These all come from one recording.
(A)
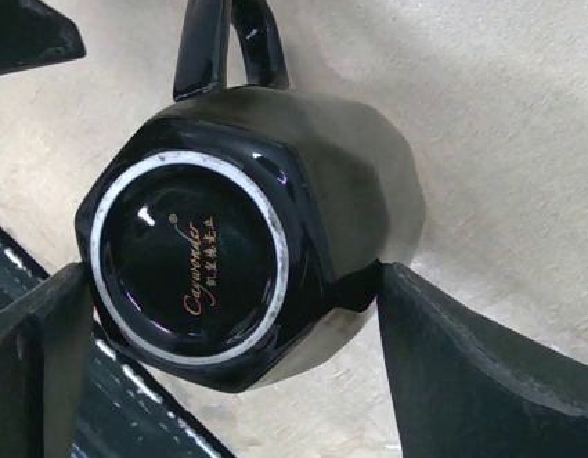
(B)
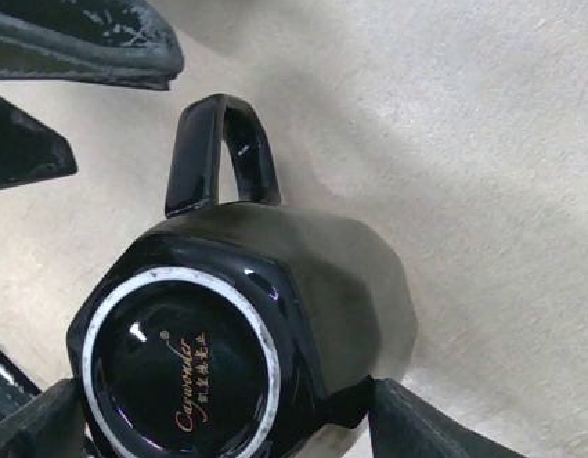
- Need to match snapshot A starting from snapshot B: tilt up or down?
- down
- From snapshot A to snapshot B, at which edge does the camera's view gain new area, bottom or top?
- top
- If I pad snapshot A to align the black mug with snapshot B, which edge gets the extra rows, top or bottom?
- top
